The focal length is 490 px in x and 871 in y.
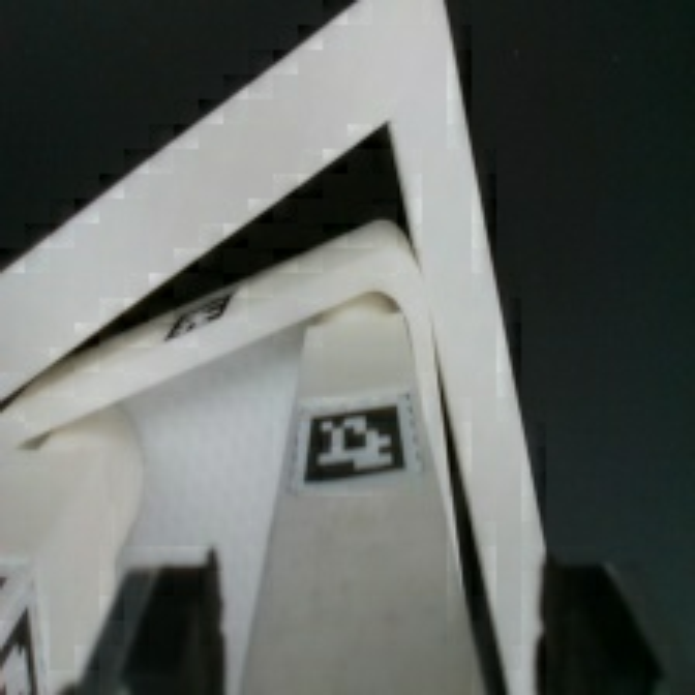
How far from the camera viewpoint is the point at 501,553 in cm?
16.7

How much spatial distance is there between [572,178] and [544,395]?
0.05 m

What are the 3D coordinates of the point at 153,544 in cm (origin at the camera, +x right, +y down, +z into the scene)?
(-8.0, 4.5, 19.7)

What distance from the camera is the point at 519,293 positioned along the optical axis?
0.598ft

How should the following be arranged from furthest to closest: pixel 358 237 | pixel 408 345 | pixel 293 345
pixel 293 345
pixel 358 237
pixel 408 345

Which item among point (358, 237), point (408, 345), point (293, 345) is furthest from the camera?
point (293, 345)

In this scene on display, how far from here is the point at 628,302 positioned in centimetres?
18.3

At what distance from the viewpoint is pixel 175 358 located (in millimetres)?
159

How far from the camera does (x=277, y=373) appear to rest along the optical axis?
186mm

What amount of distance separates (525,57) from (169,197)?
0.397 feet

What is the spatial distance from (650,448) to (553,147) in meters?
0.08

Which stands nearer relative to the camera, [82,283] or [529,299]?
[82,283]

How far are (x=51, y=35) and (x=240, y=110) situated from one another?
0.08 m

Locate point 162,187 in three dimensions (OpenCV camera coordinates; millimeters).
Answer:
(-57, -26, 149)

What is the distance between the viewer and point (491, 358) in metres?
0.16

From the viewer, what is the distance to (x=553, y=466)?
0.19 metres

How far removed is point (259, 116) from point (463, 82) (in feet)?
0.24

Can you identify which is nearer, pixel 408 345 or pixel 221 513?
pixel 408 345

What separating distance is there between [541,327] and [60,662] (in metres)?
0.17

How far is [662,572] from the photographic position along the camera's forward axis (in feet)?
0.66

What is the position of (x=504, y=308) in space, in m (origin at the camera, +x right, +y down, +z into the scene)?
(0.057, -0.007, 0.183)

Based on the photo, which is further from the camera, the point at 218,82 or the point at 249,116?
the point at 218,82

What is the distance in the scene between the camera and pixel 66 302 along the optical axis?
0.15 meters
